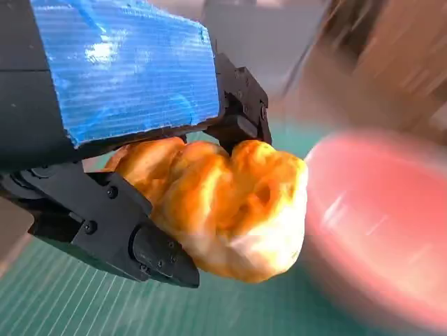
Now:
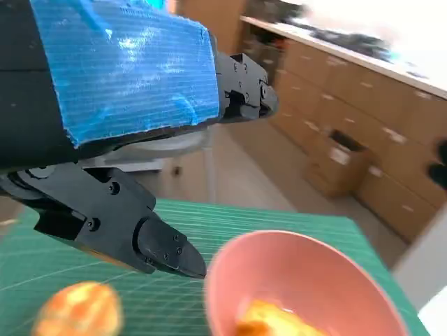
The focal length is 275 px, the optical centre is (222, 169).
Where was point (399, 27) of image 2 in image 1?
out of view
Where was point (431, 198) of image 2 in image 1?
out of view
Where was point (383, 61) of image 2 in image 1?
out of view
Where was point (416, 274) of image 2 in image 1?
out of view
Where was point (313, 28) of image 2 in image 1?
out of view
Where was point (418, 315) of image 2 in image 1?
out of view
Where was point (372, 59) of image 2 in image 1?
out of view
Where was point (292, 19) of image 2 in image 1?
out of view
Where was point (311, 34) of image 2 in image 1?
out of view
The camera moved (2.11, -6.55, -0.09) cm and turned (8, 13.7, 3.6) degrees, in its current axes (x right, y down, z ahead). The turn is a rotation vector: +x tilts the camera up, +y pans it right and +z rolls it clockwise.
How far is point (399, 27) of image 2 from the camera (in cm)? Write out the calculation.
Same point in image 1: out of view, so can't triangulate
Depth by eye ≈ 189.0 cm
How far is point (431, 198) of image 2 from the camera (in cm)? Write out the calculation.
Same point in image 1: out of view, so can't triangulate
Depth by eye ≈ 148.8 cm
